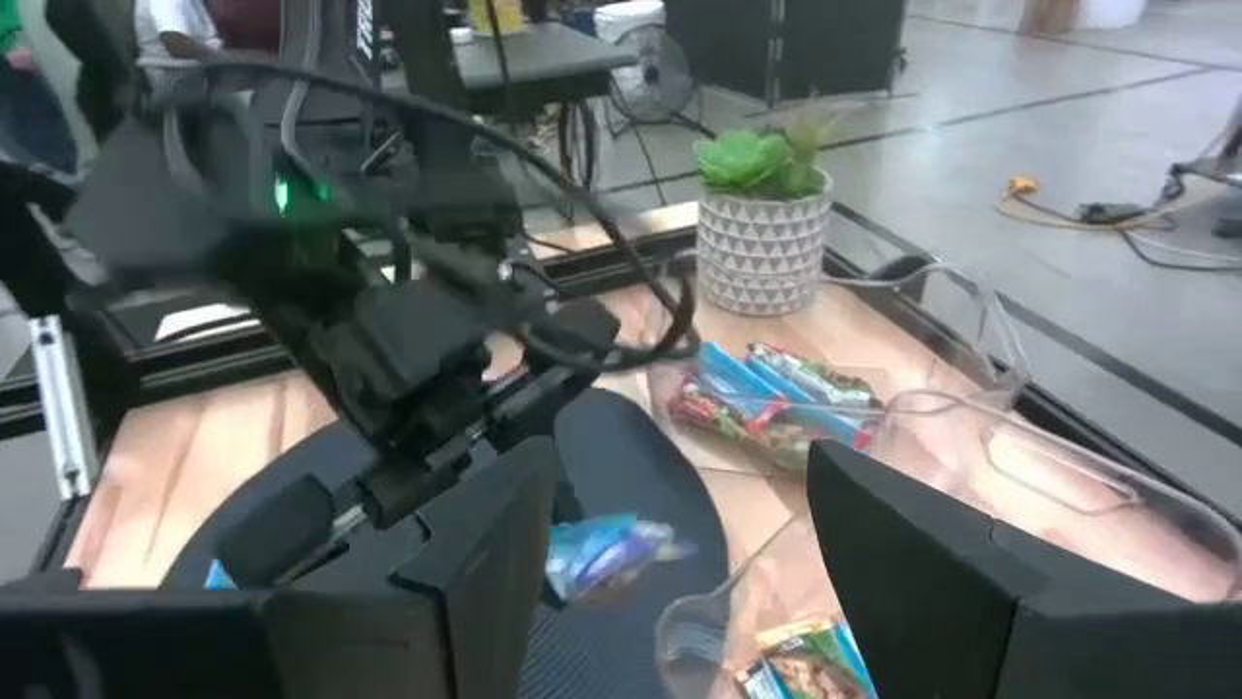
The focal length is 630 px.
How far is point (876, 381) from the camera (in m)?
0.553
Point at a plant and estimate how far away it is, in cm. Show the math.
Location: (757, 162)
Endpoints: (704, 182), (818, 148)
Size in pixels = √((818 − 704)² + (182 − 148)²) = 119 px
True size ≈ 11.3 cm
Depth = focal length × true size ÷ size in pixels = 630 × 11.3 ÷ 119 = 59.8 cm
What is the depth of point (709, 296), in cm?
67.6
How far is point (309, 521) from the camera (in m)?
0.222
